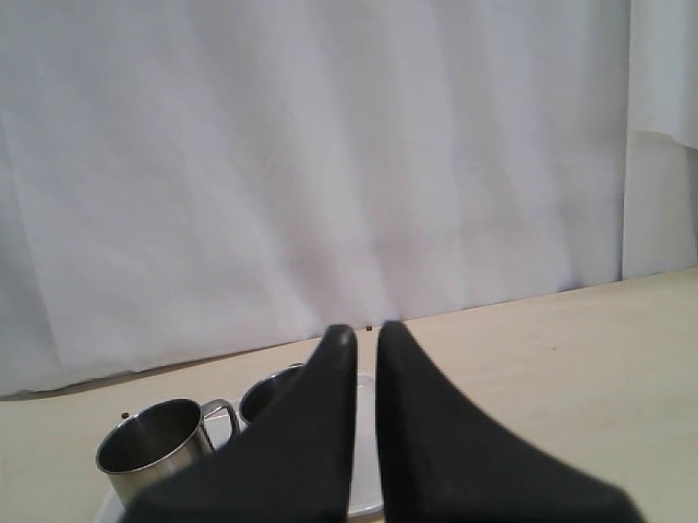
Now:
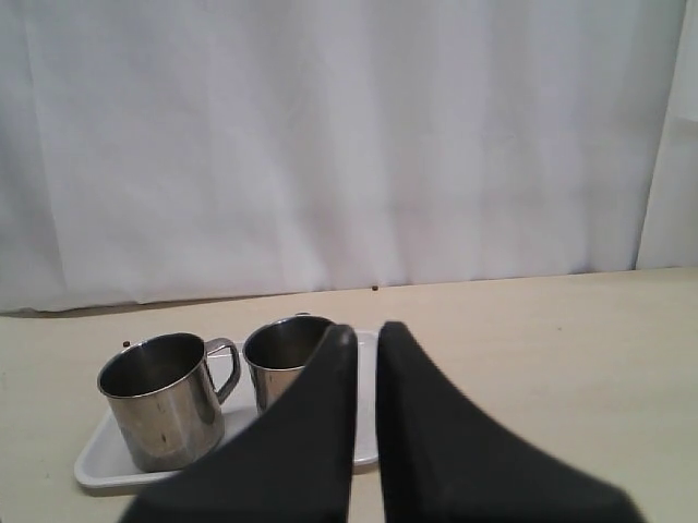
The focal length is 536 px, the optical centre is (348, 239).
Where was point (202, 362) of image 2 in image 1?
[199, 426]
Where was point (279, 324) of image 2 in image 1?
[273, 378]
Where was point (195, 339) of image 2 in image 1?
[191, 404]
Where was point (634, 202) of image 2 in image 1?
[609, 214]
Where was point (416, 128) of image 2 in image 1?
[388, 168]
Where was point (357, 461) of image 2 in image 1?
[364, 510]
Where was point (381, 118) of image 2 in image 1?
[353, 162]
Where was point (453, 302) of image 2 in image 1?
[446, 333]
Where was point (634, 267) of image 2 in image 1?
[620, 278]
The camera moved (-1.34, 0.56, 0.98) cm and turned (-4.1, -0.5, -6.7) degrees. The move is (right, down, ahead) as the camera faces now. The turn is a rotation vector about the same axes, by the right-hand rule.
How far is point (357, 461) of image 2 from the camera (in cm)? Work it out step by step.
Same point in image 1: (364, 510)
Lens distortion: small
Without the rotation = (364, 510) rotated by (4.1, 0.5, 6.7) degrees = (340, 464)
Parallax in x = 340 - 357 = -17 px
Pixels from centre = 340 - 348 = -8 px
Depth = (focal length · move right - pixels from centre · move ahead) / parallax = (536 · (-1.34) - (-8) · 0.98) / (-17) = (-718.24 - (-7.84)) / (-17) = -710.4 / (-17) = 41.8 cm
